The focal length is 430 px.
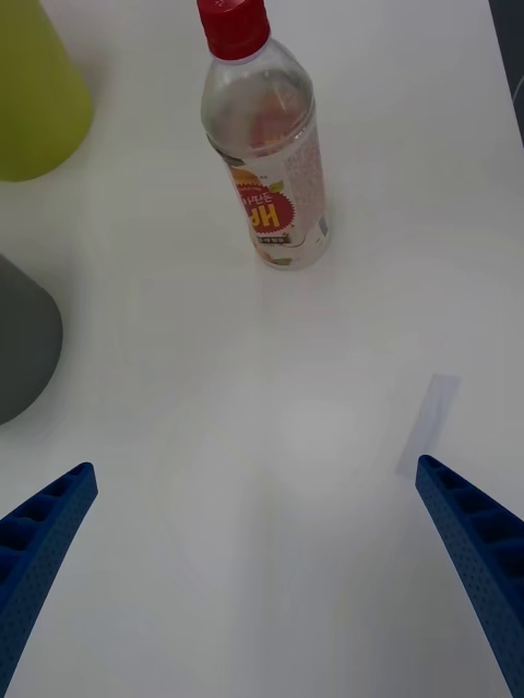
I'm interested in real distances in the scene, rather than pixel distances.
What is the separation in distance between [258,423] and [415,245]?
198mm

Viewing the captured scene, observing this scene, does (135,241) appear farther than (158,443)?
Yes

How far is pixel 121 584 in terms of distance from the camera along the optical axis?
33.1cm

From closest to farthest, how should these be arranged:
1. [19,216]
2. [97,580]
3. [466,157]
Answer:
[97,580] < [466,157] < [19,216]

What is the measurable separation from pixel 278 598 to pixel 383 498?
10.3 centimetres

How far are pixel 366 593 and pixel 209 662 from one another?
0.12 m

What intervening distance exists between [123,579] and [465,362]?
12.29 inches

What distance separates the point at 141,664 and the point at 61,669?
0.07 metres

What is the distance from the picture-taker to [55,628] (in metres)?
0.33

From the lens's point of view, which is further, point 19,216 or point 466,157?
point 19,216

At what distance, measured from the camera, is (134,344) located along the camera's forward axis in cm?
38.9

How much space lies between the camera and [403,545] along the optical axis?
11.74 inches

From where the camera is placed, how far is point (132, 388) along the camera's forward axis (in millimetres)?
377

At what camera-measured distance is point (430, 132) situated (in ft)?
1.28

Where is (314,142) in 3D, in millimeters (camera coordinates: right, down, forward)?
(34, -132, 269)

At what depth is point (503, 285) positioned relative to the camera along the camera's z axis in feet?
1.10

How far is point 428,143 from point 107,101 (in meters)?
0.36

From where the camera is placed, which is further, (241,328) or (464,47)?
(464,47)

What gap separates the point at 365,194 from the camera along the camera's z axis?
0.38 m

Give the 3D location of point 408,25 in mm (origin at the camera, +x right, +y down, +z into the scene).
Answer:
(150, -329, 429)

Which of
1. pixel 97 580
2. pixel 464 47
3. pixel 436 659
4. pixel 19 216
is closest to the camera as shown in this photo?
pixel 436 659

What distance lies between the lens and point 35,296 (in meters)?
0.37

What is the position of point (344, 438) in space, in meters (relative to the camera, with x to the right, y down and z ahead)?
(0.064, 0.067, 0.327)
